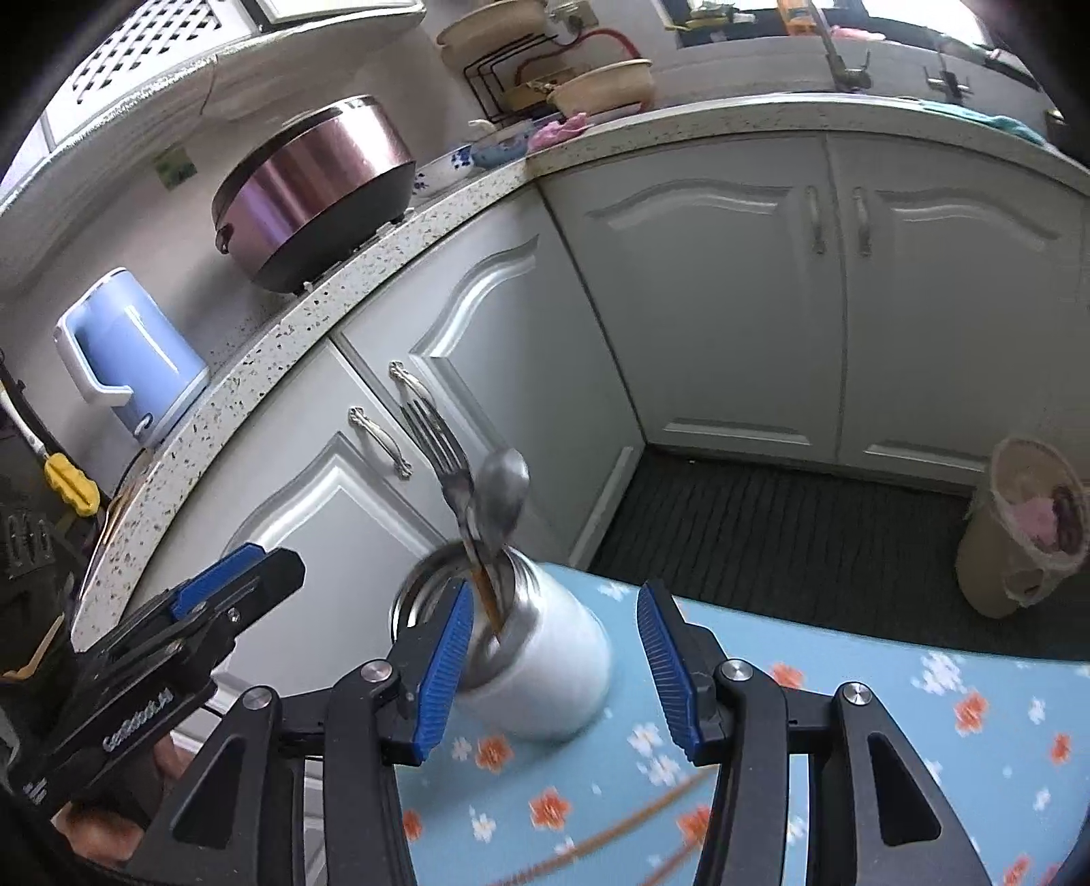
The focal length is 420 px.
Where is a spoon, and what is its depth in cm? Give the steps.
Position in the image: (501, 484)
Edges: (483, 542), (514, 449)
Apparent size = sqrt((514 - 483)**2 + (542 - 449)**2) = 98 px
Real size ~ 4.9 cm
Distance = focal length * real size / apparent size = 420 * 4.9 / 98 = 21.0 cm
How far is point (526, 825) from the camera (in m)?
0.215
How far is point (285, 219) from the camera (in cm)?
36.7
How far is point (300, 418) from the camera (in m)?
0.357
